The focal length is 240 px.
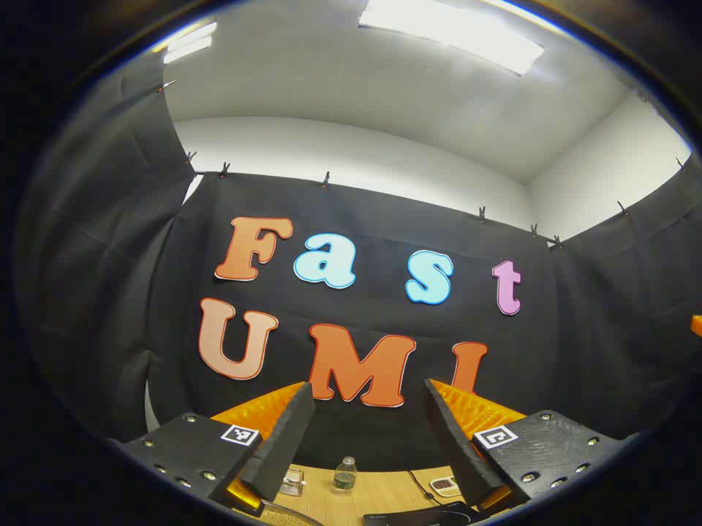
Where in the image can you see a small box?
(293, 482)

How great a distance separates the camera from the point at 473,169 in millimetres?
2077

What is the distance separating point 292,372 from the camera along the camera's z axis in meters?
0.696

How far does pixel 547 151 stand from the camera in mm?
1492

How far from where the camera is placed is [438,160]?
2.057 m

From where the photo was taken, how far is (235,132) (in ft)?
6.400

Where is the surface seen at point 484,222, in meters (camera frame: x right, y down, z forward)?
(0.622, -0.221, 0.955)

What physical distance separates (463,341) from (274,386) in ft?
2.292

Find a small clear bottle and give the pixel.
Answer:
(344, 473)

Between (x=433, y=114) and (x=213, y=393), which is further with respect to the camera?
(x=433, y=114)

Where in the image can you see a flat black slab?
[423, 517]

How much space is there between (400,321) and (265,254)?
0.549m

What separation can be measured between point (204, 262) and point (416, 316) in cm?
83.7

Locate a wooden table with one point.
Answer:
[382, 493]

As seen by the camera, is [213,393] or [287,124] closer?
[213,393]

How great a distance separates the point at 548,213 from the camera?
1861mm

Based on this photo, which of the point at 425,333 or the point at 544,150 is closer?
the point at 425,333

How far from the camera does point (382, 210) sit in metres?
0.953

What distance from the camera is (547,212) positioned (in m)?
1.881

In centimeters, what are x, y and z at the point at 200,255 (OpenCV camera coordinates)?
(-60.7, -3.7, 80.4)

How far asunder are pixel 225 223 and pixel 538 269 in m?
1.455
